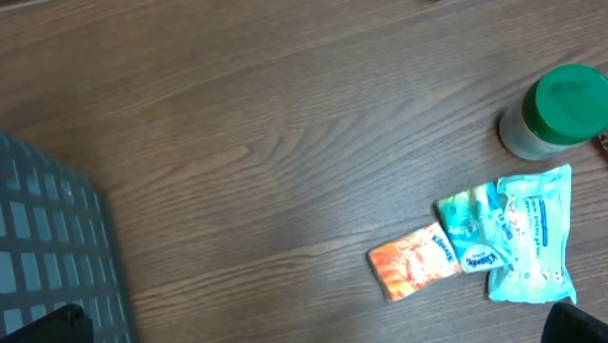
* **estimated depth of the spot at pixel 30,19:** 0.50 metres.
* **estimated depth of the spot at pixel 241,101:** 0.45 metres.
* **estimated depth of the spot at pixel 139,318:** 0.41 metres.
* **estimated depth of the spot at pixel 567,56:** 0.43 metres.
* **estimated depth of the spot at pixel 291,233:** 0.42 metres.
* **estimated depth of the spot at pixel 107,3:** 0.50 metres.
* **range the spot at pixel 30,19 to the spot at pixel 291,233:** 0.43 metres.
